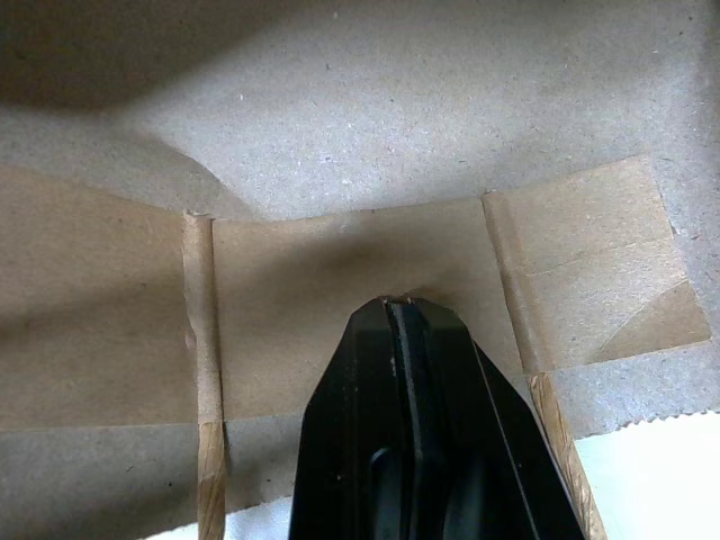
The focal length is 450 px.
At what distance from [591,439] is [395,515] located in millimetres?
62

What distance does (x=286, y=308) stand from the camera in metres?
0.104

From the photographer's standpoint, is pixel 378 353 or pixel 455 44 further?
pixel 455 44

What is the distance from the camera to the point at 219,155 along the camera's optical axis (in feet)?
0.362

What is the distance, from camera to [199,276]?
10.4 centimetres

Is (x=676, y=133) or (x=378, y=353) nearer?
(x=378, y=353)

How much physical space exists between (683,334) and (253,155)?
11.1 centimetres

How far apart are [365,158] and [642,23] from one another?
8.6 cm

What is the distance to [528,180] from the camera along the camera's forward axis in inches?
4.32

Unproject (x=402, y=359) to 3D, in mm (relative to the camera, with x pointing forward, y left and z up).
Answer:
(74, -8, -15)

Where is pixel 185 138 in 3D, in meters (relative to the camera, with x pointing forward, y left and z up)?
(0.109, 0.042, 0.033)

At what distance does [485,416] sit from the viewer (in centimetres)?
6.2

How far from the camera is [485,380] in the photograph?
0.067 meters

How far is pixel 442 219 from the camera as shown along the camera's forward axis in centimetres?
10.9

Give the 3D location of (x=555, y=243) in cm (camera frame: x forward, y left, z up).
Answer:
(10.5, -4.7, 0.7)

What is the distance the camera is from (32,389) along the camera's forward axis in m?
0.083

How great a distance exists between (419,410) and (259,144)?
0.077 m

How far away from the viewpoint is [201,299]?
0.336 feet

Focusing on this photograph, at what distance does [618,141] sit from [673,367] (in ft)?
0.183

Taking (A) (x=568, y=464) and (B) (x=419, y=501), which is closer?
(B) (x=419, y=501)

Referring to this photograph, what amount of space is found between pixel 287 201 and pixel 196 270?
2.7 centimetres
